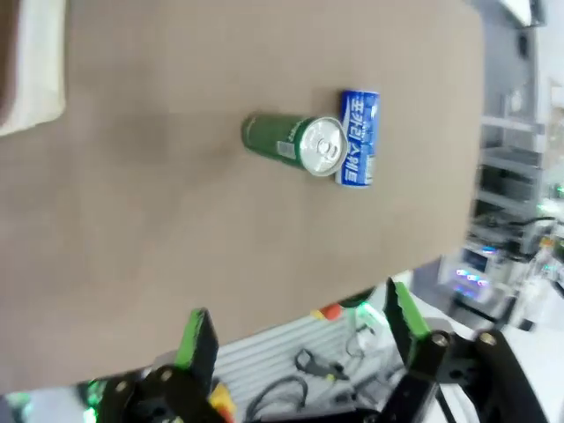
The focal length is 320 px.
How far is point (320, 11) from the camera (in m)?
0.360
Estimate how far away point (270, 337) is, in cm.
67.7
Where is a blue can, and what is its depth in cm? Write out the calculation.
Pixel: (359, 105)
Opposite edges: (354, 187), (361, 90)
Span in pixels = √((361 - 354)² + (187 - 90)²) = 97 px
Actual span ≈ 13.0 cm
Distance = focal length × actual span / span in pixels = 320 × 13.0 / 97 = 42.9 cm
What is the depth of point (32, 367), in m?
0.296
